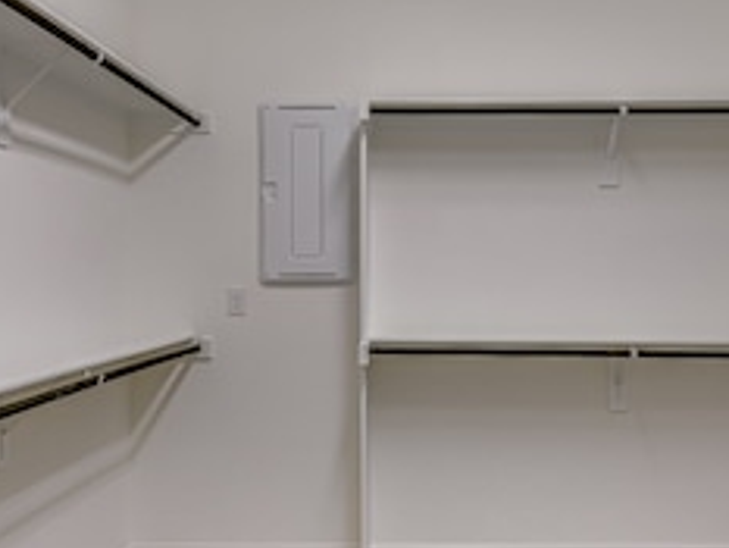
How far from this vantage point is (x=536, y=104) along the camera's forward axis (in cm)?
309

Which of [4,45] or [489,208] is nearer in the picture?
[4,45]

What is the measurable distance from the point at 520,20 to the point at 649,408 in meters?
1.64

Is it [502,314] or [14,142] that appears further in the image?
[502,314]

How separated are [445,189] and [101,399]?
1532 millimetres

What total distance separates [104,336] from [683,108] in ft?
7.52

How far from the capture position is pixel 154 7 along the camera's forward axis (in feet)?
11.7

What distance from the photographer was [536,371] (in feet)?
11.3

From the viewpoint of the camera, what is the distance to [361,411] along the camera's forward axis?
3188mm

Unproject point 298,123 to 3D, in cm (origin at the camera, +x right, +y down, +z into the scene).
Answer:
(-25, -60, 350)

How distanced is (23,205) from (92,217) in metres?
0.53

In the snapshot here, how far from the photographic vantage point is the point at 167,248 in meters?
3.56

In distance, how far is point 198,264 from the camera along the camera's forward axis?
11.7 feet

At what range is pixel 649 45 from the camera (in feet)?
11.2

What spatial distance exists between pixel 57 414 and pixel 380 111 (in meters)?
1.54

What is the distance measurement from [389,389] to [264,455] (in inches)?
22.2

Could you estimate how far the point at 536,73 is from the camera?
3445mm

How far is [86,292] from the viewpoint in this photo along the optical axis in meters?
3.14

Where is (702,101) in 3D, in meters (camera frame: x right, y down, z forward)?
(1.27, -0.64, 3.15)

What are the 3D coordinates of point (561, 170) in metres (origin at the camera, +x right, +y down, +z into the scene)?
(0.80, -0.41, 3.43)
